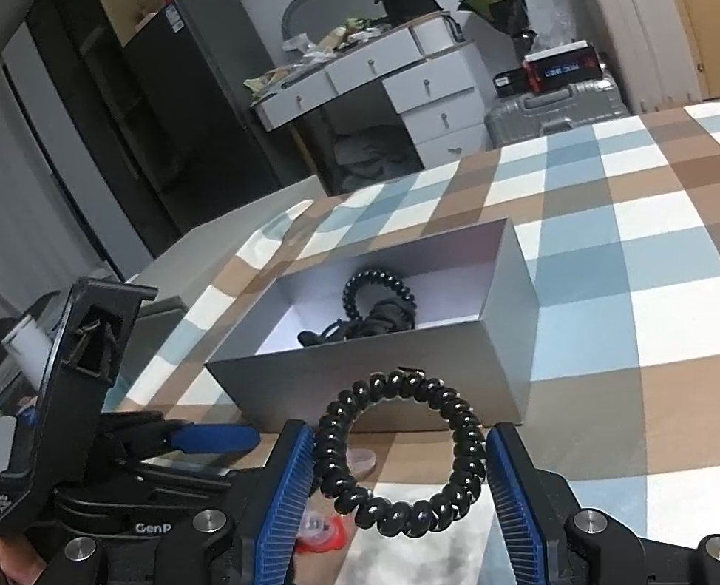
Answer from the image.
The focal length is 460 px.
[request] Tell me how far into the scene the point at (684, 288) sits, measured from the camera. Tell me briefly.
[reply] Approximately 21.0 cm.
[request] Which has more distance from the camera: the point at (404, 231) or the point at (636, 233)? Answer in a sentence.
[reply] It's the point at (404, 231).
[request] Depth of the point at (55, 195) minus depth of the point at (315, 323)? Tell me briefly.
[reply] Something like 244.0 cm.
